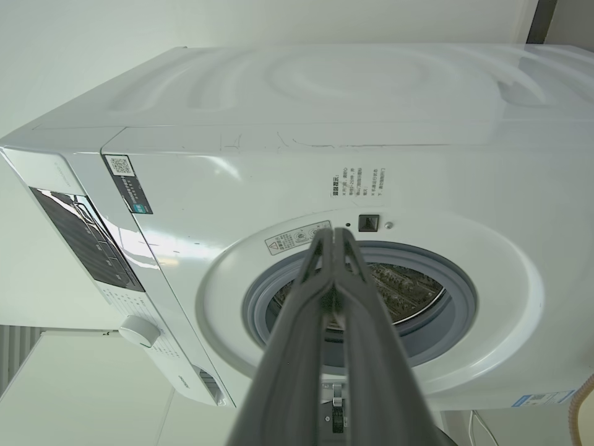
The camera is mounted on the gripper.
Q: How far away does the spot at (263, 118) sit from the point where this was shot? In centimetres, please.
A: 31.7 centimetres.
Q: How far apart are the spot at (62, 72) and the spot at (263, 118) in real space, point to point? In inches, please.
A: 28.9 inches.
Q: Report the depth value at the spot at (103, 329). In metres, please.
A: 1.393 metres.
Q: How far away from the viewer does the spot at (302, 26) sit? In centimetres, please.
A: 69.6 centimetres.
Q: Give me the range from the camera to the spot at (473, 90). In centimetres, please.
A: 36.4 centimetres.
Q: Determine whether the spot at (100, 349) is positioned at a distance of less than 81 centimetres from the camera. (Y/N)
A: N.
